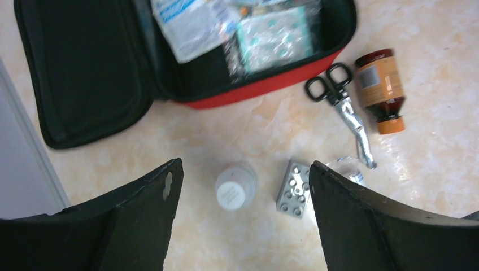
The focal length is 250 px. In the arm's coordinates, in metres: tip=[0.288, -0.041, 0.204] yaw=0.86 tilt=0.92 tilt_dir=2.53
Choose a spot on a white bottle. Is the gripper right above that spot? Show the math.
White bottle: at (235, 186)
Going straight down, the gripper lands at: (260, 156)
Offset right in the picture ≈ -0.020 m
Offset up in the picture ≈ -0.026 m
Picture right, in the arm's axes = (cos(yaw), sin(yaw)) = (cos(0.86), sin(0.86)) = (0.652, 0.758)
Picture up, in the arm's axes = (-sin(yaw), cos(yaw)) = (-0.758, 0.652)
Move = offset right × picture right + offset up × picture up = -0.020 × (0.652, 0.758) + (-0.026) × (-0.758, 0.652) = (0.007, -0.032) m
New position = tip + move = (0.288, -0.041) + (0.007, -0.032) = (0.295, -0.073) m
Distance to move = √(0.007² + (-0.032)²) = 0.033 m
Lined up (within 0.02 m)? 0.033 ≥ 0.02, so no
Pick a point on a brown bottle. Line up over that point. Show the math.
Brown bottle: at (383, 94)
Going straight down, the gripper lands at: (260, 156)
Offset right in the picture ≈ 0.145 m
Offset up in the picture ≈ 0.074 m
Picture right, in the arm's axes = (cos(yaw), sin(yaw)) = (cos(0.86), sin(0.86)) = (0.652, 0.758)
Picture up, in the arm's axes = (-sin(yaw), cos(yaw)) = (-0.758, 0.652)
Move = offset right × picture right + offset up × picture up = 0.145 × (0.652, 0.758) + 0.074 × (-0.758, 0.652) = (0.038, 0.158) m
New position = tip + move = (0.288, -0.041) + (0.038, 0.158) = (0.326, 0.117) m
Distance to move = √(0.038² + 0.158²) = 0.163 m
Already lined up (within 0.02 m)? 0.163 ≥ 0.02, so no
